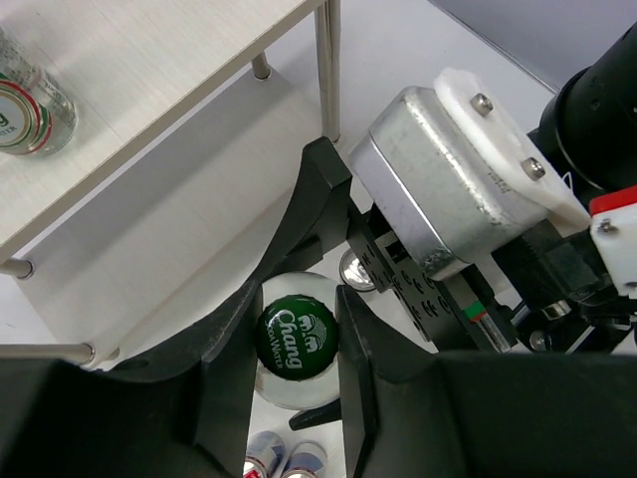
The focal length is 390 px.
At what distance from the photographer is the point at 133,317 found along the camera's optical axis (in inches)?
20.99

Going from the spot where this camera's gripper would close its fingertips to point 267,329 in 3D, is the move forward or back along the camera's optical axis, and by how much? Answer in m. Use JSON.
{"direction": "back", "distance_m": 0.023}

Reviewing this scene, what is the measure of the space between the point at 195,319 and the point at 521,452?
0.605 m

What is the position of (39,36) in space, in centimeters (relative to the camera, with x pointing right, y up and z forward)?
(-22.2, 16.8, 31.1)

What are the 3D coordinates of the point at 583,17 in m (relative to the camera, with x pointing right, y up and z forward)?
(0.395, 0.333, 0.565)

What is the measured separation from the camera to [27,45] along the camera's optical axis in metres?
0.310

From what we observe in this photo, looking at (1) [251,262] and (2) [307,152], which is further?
(1) [251,262]

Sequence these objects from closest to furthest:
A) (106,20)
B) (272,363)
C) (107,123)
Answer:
(272,363) → (107,123) → (106,20)

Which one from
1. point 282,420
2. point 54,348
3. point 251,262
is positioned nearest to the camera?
point 54,348

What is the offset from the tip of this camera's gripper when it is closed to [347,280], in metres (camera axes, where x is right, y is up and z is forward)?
(0.044, -0.024, 0.304)

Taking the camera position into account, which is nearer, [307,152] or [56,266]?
[307,152]

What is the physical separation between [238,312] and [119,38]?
0.299 m

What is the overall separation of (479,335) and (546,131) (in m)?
0.087

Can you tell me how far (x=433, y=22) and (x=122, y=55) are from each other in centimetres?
61.3

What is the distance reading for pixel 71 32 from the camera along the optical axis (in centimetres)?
31.0

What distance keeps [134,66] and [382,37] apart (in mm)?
547

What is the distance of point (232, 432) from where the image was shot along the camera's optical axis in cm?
10.2

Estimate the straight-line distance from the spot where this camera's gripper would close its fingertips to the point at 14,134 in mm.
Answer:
226

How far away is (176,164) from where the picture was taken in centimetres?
59.0

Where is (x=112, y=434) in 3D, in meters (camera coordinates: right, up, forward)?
(-0.026, -0.024, 0.049)

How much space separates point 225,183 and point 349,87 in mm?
291

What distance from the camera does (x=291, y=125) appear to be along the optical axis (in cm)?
59.7

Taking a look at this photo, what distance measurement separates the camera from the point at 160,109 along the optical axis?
0.940ft

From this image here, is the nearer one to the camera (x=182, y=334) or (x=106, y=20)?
(x=182, y=334)

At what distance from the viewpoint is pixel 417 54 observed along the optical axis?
0.696 metres

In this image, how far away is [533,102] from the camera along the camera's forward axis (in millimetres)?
659

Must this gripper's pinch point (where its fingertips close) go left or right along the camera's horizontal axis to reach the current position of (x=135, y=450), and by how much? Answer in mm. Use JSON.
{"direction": "left", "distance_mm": 20}
